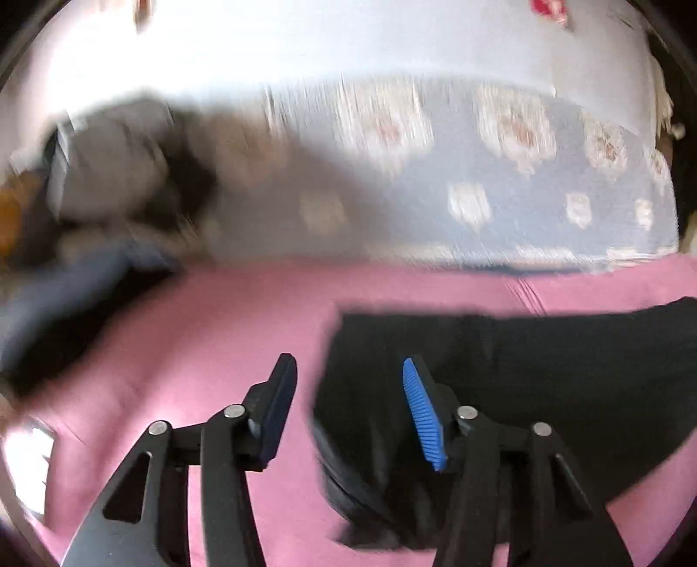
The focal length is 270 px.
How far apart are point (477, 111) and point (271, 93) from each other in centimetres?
43.9

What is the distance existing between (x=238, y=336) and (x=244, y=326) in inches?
0.70

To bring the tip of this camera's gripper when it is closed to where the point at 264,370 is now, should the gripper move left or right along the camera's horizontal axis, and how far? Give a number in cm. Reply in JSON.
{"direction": "left", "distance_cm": 8.7}

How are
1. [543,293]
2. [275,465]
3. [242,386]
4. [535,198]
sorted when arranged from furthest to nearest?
1. [535,198]
2. [543,293]
3. [242,386]
4. [275,465]

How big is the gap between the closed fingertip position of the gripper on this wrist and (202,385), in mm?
207

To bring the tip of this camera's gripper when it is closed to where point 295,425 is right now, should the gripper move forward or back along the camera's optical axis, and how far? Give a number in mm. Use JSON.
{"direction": "forward", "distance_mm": 82}

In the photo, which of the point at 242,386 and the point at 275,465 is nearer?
the point at 275,465

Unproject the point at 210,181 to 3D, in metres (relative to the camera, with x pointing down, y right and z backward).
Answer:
(-0.252, -0.321, -0.539)

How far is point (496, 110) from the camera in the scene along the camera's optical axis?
15.83 inches

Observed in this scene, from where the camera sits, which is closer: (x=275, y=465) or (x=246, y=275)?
(x=275, y=465)

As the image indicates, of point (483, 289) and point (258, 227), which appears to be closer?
point (483, 289)

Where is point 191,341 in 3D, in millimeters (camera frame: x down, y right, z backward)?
(68, -206, -312)

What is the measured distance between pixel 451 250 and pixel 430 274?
8.3 centimetres

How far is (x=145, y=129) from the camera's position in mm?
325

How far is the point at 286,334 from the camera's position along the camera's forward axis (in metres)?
0.32

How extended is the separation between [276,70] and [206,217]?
15.98 inches

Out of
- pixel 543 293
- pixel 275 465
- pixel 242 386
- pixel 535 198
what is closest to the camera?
pixel 275 465

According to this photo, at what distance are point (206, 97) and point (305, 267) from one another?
0.57 meters

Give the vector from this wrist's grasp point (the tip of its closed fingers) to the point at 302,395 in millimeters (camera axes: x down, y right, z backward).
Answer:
(65, -42, -111)

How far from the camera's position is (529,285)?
40.3 centimetres

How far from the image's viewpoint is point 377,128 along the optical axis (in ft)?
1.54

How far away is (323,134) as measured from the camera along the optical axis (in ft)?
1.60

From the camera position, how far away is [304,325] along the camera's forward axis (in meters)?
0.33

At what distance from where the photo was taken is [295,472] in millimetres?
176

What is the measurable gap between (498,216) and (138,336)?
0.67 m

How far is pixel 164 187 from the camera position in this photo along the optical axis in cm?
46.8

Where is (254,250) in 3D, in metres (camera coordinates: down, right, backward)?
(-0.087, -0.205, -0.568)
